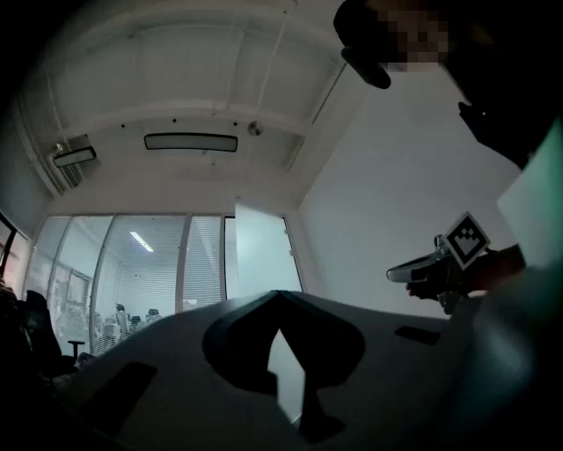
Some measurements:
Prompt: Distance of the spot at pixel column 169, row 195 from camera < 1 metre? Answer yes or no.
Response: No

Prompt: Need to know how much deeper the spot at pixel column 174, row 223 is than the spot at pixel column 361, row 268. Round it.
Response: 0.3 metres

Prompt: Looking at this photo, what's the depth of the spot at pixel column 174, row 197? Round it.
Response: 1.6 metres

